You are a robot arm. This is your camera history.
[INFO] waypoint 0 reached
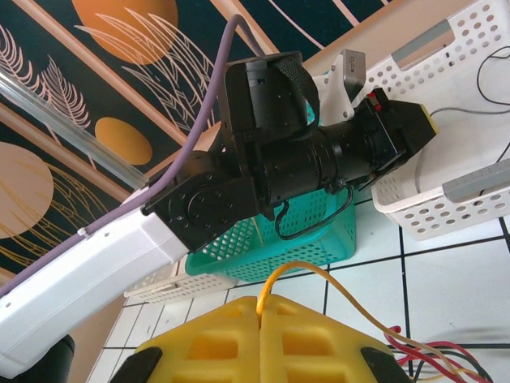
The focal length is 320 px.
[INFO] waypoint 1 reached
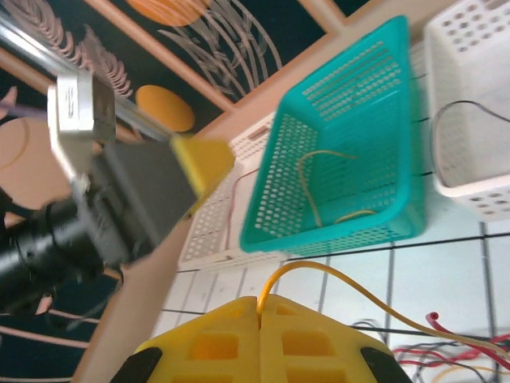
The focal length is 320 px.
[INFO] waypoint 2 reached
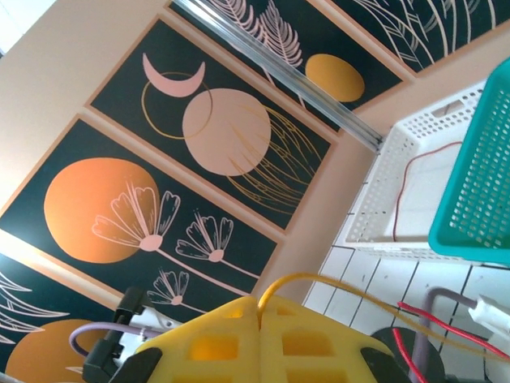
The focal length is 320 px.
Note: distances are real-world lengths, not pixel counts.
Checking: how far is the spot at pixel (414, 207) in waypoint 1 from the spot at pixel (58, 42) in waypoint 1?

From the spot at pixel (414, 207) in waypoint 1 to the spot at pixel (58, 42) in waypoint 1 it is 91.0 centimeters.

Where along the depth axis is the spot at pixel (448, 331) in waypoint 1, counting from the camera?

The distance between the camera and the spot at pixel (448, 331) in waypoint 1 comes out to 30.5 centimeters.

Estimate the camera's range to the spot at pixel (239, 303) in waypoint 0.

Measured from the camera, the spot at pixel (239, 303) in waypoint 0 is 8.4 centimeters away.

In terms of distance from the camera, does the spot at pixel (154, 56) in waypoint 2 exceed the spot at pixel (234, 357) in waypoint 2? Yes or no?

Yes.

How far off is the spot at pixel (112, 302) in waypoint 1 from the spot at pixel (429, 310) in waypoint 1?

Measured point to point, the spot at pixel (429, 310) in waypoint 1 and the spot at pixel (112, 302) in waypoint 1 are 73.6 centimeters apart.

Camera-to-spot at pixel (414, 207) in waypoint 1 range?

The distance from the camera to the spot at pixel (414, 207) in waypoint 1 is 33.6 centimeters.

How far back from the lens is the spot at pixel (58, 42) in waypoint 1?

The spot at pixel (58, 42) in waypoint 1 lies at roughly 80.8 centimeters from the camera.

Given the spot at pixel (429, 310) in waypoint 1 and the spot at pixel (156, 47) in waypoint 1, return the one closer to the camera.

In the comparison between the spot at pixel (429, 310) in waypoint 1 and the spot at pixel (156, 47) in waypoint 1, the closer to the camera is the spot at pixel (429, 310) in waypoint 1.

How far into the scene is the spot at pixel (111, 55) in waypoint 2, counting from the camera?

Seen from the camera, the spot at pixel (111, 55) in waypoint 2 lies at a depth of 81.9 centimeters.

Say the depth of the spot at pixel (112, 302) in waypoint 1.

The spot at pixel (112, 302) in waypoint 1 sits 80.3 centimeters from the camera.

